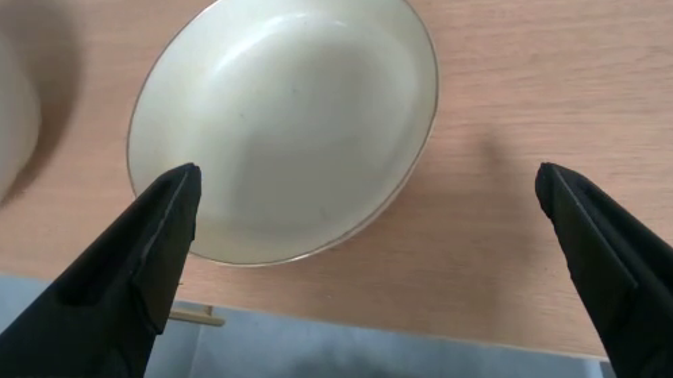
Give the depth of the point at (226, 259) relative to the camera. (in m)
roughly 0.179 meters
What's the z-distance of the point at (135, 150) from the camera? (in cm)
roughly 19.6 centimeters
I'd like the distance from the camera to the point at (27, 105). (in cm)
roughly 23.2 centimeters
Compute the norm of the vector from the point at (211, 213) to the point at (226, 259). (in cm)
roughly 3.4 centimeters
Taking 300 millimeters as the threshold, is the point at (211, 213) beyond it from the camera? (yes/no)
no
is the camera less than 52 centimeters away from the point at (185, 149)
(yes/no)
yes
